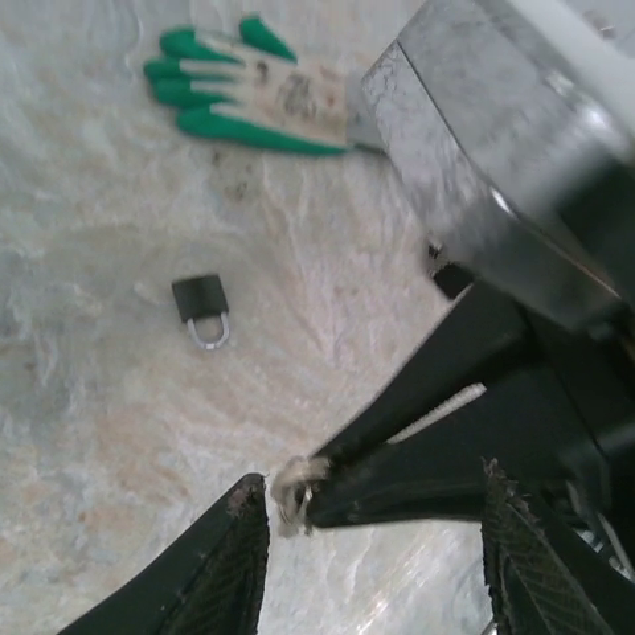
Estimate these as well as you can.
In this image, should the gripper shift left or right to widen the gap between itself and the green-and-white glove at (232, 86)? Right.
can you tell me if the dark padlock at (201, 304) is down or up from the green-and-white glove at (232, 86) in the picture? Down.
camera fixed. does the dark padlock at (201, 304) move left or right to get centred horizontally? Right.
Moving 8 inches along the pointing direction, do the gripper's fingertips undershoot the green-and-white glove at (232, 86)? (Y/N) Y.
